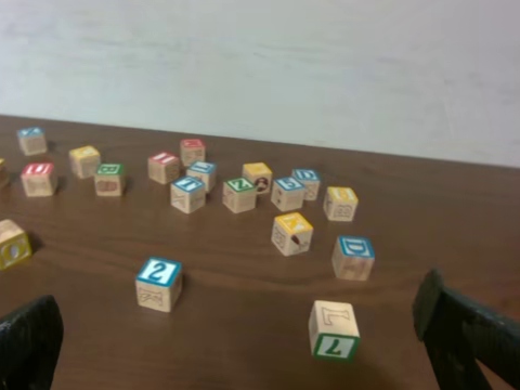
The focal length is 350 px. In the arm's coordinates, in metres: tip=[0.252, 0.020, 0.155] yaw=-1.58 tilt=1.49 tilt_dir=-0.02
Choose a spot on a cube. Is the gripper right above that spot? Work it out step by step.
Cube: pixel (293, 229)
Going straight down, the gripper lands: below the image
Error right in the image ≈ 0.067 m
Error up in the image ≈ 0.226 m
Image right, in the arm's axes = (cos(yaw), sin(yaw)) = (cos(-1.58), sin(-1.58)) = (-0.009, -1.000)
Image up, in the arm's axes = (-sin(yaw), cos(yaw)) = (1.000, -0.009)
Move = error right · image right + error up · image up = 0.067 · (-0.009, -1.000) + 0.226 · (1.000, -0.009) = (0.225, -0.069) m
New position = tip + move = (0.252, 0.020) + (0.225, -0.069) = (0.477, -0.049) m
Length of the move = √(0.225² + (-0.069)²) = 0.235 m
Lined up (within 0.02 m)? 0.235 ≥ 0.02, so no
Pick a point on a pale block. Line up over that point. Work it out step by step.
Pale block: pixel (186, 187)
Going straight down, the gripper lands: below the image
Error right in the image ≈ -0.047 m
Error up in the image ≈ 0.291 m
Image right, in the arm's axes = (cos(yaw), sin(yaw)) = (cos(-1.58), sin(-1.58)) = (-0.009, -1.000)
Image up, in the arm's axes = (-sin(yaw), cos(yaw)) = (1.000, -0.009)
Move = error right · image right + error up · image up = -0.047 · (-0.009, -1.000) + 0.291 · (1.000, -0.009) = (0.291, 0.044) m
New position = tip + move = (0.252, 0.020) + (0.291, 0.044) = (0.543, 0.064) m
Length of the move = √(0.291² + 0.044²) = 0.294 m
Already lined up (within 0.02 m)? 0.294 ≥ 0.02, so no
